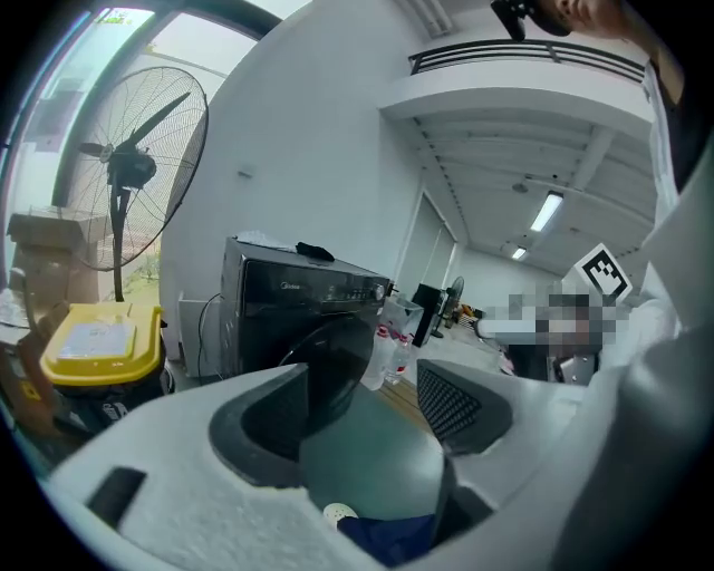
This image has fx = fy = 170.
The spot at pixel (408, 341) lies at a distance from the machine seen at (301, 297) of about 4.4 feet.
The estimated depth of the spot at pixel (481, 151) from the camera is 4.9 feet.
Of the spot at pixel (263, 204) and the machine seen at (301, 297), the camera is closer to the machine seen at (301, 297).
The distance between the lens and the spot at pixel (478, 196) is 8.2 feet.
Relative to the camera, the spot at pixel (408, 379) sits at a depth of 5.4 feet.
Of the spot at pixel (360, 399) and the spot at pixel (408, 341), the more remote from the camera is the spot at pixel (408, 341).
By my estimate, the spot at pixel (392, 299) is 6.8 feet from the camera.
The real-world distance between the spot at pixel (263, 204) and the spot at pixel (392, 299) is approximately 5.5 feet.
